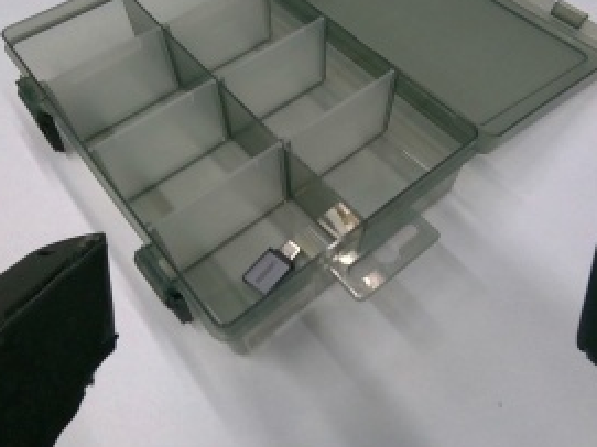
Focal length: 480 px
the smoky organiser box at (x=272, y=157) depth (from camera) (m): 0.195
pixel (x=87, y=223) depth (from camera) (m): 0.226
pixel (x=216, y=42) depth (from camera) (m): 0.260
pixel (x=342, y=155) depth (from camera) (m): 0.235
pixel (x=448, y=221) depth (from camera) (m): 0.222
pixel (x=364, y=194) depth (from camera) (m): 0.228
